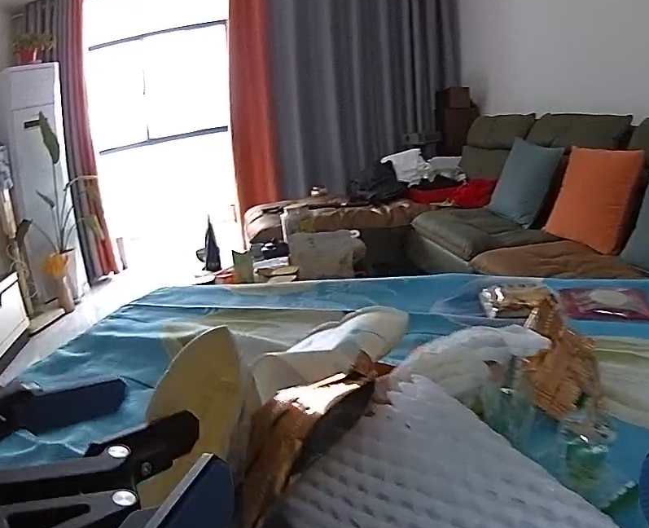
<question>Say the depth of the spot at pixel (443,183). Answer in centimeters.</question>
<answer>295.2 cm</answer>
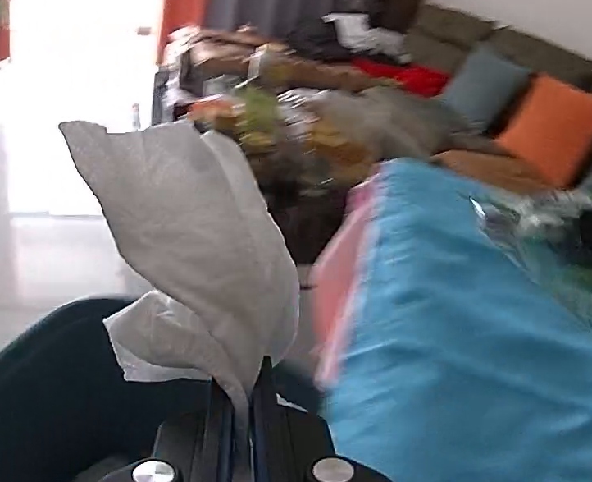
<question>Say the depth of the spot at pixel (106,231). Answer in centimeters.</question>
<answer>161.0 cm</answer>
